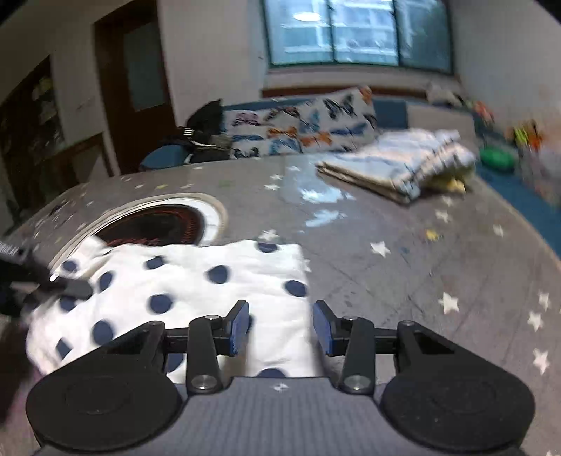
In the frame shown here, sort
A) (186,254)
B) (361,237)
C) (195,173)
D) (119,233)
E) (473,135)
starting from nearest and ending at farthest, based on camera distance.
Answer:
(186,254)
(361,237)
(119,233)
(195,173)
(473,135)

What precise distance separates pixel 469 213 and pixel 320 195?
8.69 inches

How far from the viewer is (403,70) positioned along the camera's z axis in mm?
1922

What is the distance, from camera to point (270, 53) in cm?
218.3

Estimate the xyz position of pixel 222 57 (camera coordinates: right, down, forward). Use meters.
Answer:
(-0.466, -1.514, 1.699)

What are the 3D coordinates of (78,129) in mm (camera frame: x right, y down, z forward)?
(-2281, -1287, 2095)

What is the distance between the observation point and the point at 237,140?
1.720 meters

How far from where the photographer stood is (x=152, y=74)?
1997mm

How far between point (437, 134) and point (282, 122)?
4.977 feet

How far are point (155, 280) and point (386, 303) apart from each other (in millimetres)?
184

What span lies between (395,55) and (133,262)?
294.3cm

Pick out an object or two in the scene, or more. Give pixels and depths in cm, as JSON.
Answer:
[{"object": "grey star-patterned table", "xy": [403, 253], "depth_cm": 24.5}, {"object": "butterfly-print cushion", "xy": [298, 123], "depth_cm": 169.2}, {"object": "folded striped cloth", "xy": [400, 161], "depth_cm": 33.2}]

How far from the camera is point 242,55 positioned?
1699mm

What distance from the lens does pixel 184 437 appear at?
3.8cm

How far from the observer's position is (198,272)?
196 millimetres

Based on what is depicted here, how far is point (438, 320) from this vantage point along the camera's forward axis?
0.172 metres

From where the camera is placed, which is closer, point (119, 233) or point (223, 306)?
point (223, 306)

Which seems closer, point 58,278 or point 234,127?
point 58,278
